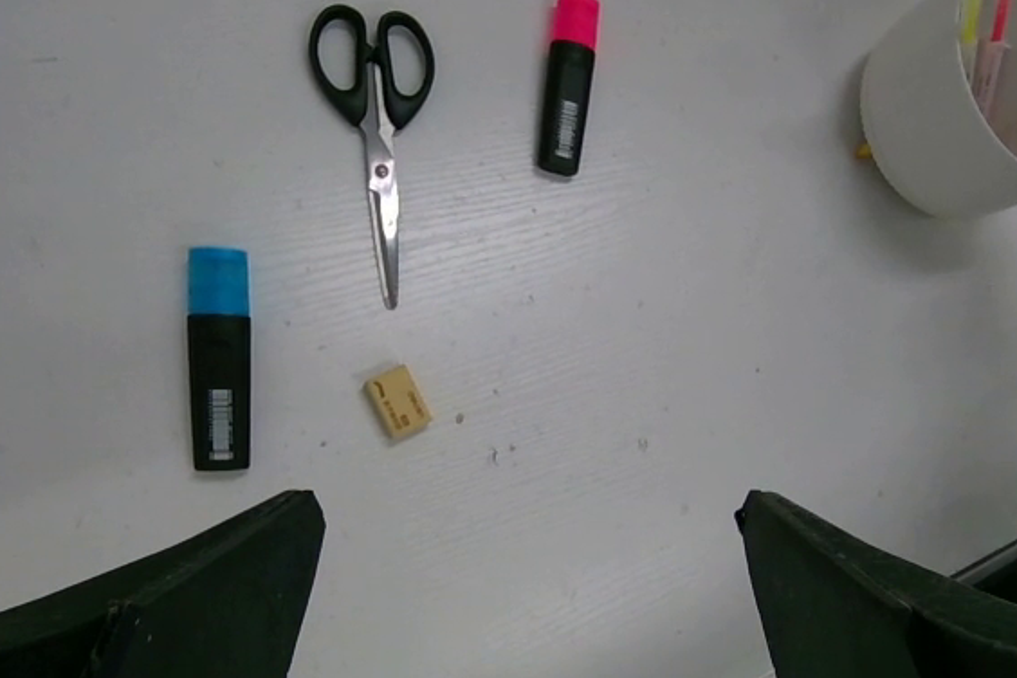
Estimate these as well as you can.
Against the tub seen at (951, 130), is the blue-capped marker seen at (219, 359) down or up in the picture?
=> down
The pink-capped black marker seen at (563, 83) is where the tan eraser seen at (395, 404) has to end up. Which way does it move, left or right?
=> right
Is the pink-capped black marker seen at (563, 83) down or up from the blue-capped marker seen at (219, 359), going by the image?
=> up
